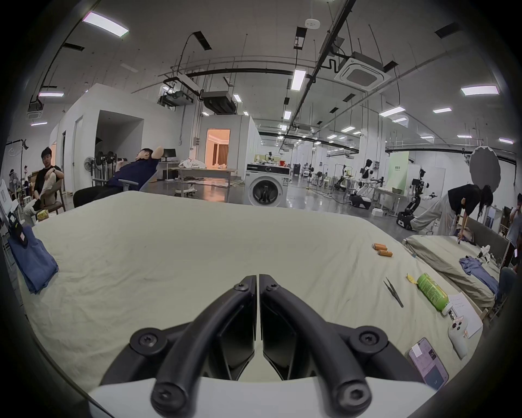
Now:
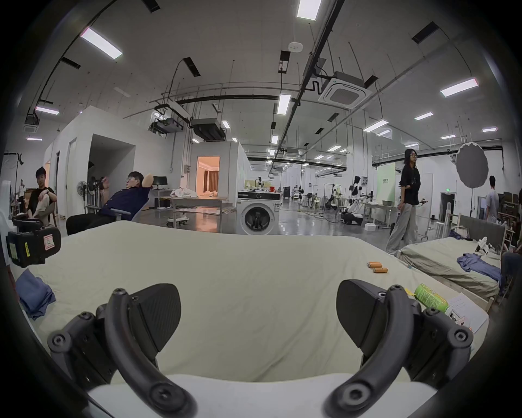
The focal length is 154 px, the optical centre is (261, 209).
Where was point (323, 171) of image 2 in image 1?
[335, 152]
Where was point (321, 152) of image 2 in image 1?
[334, 132]
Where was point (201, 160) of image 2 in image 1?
[211, 132]
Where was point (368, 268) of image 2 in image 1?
[373, 250]
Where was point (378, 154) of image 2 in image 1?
[392, 141]
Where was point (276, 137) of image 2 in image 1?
[288, 113]
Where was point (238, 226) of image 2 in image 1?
[245, 198]
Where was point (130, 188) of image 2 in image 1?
[139, 160]
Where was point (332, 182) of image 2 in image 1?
[344, 163]
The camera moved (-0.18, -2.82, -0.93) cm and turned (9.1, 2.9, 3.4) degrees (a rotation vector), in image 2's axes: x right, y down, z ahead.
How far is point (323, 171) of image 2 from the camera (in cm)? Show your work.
Same point in image 1: (335, 152)
Lens distortion: too large to triangulate
Depth ~ 782.2 cm
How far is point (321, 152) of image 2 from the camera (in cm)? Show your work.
Same point in image 1: (334, 132)
Lens distortion: too large to triangulate
Depth ~ 792.5 cm
